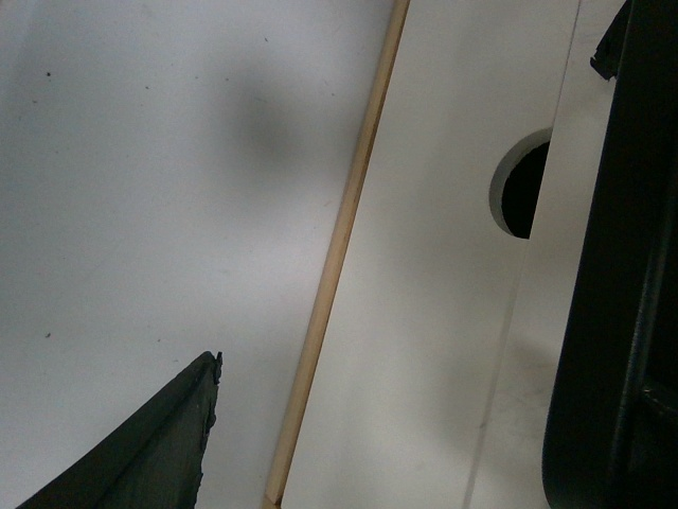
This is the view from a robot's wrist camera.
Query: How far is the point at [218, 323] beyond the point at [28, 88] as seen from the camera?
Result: 4.9 centimeters.
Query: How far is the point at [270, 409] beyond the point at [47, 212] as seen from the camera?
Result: 5.9 centimeters.
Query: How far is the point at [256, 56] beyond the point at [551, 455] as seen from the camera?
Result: 13.7 centimeters.
